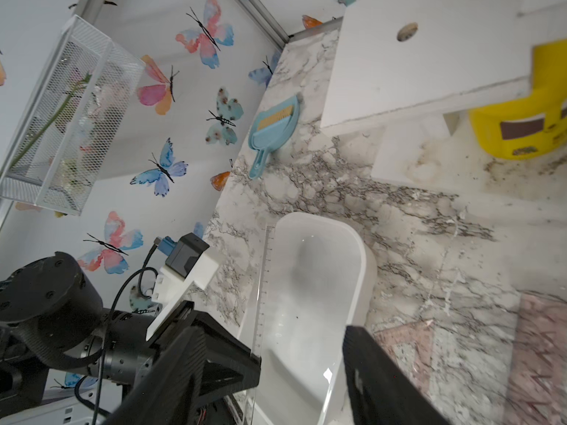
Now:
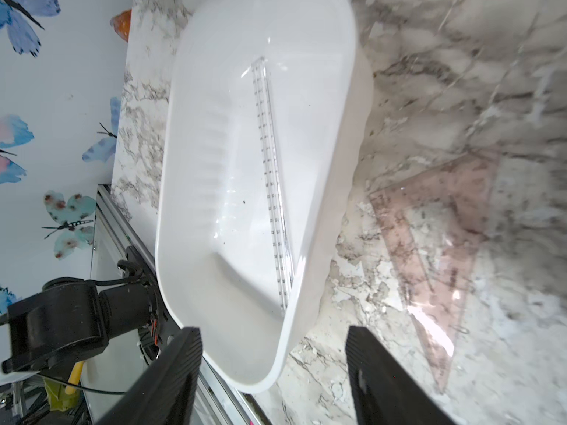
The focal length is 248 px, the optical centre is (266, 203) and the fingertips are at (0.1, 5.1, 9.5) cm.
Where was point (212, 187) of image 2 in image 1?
[274, 301]
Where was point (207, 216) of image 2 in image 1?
[268, 321]
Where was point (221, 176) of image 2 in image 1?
[281, 294]
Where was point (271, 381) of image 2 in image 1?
out of view
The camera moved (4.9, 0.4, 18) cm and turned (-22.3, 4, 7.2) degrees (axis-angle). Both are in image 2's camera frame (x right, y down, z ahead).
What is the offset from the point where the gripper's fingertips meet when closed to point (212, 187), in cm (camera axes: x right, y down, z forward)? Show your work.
In image 1: (274, 301)
Lens distortion: small
Corrected for the turn = (274, 301) rotated by (22.3, -4, -7.2) degrees = (262, 199)
Parallax in x = 262 − 212 = 50 px
Pixels from centre = 262 − 266 = -4 px
Depth = (focal length × move right − pixels from centre × move ahead) ÷ parallax = (248 × 4.9 − (-4) × 18) ÷ 50 = (1215.2 − (-72)) ÷ 50 = 1287.2 ÷ 50 = 25.7 cm
Right of the camera = (x − centre x) × depth ÷ focal length = (212 − 266) × 25.7 ÷ 248 = -5.6 cm
Down from the camera = (y − centre y) × depth ÷ focal length = (187 − 203) × 25.7 ÷ 248 = -1.7 cm
Offset = (right, down, depth) − fingertips = (-5.6, -1.7, 25.7) − (0.1, 5.1, 9.5) = (-5.7, -6.8, 16.2) cm
Would closing now pinch that exact spot? no
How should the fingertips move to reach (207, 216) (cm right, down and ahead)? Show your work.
In image 1: (268, 321)
Lens distortion: small
Corrected for the turn = (268, 321) rotated by (22.3, -4, -7.2) degrees = (259, 217)
Parallax in x = 259 − 207 = 52 px
Pixels from centre = 259 − 266 = -7 px
Depth = (focal length × move right − pixels from centre × move ahead) ÷ parallax = (248 × 4.9 − (-7) × 18) ÷ 52 = (1215.2 − (-126)) ÷ 52 = 1341.2 ÷ 52 = 25.8 cm
Right of the camera = (x − centre x) × depth ÷ focal length = (207 − 266) × 25.8 ÷ 248 = -6.1 cm
Down from the camera = (y − centre y) × depth ÷ focal length = (216 − 203) × 25.8 ÷ 248 = 1.4 cm
Offset = (right, down, depth) − fingertips = (-6.1, 1.4, 25.8) − (0.1, 5.1, 9.5) = (-6.2, -3.7, 16.3) cm
Would closing now pinch that exact spot? no
